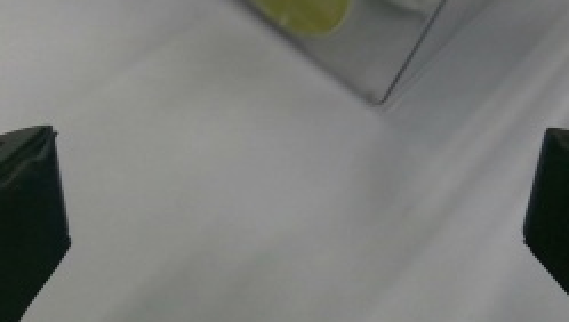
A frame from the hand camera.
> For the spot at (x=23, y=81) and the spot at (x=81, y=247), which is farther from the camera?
the spot at (x=23, y=81)
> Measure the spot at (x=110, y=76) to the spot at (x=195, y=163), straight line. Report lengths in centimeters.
around 4.5 centimeters
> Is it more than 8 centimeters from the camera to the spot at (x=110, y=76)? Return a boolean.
true
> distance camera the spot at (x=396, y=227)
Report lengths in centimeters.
around 14.7 centimeters
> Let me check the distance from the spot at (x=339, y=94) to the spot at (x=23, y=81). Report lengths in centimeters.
around 10.5 centimeters
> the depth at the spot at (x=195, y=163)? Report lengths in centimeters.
around 15.1 centimeters
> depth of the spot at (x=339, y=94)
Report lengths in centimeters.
around 16.9 centimeters
